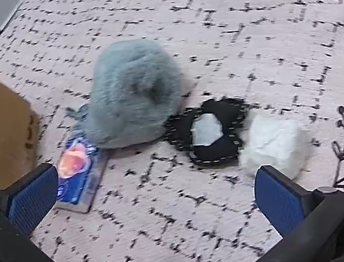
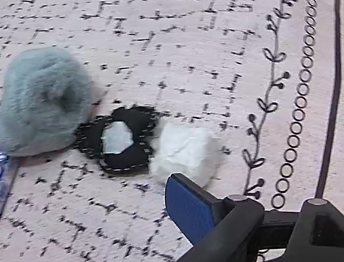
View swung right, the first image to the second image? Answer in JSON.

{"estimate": "yes"}

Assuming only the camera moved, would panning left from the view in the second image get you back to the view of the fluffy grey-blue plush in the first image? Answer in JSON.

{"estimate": "yes"}

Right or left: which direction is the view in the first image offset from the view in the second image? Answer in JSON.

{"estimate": "left"}

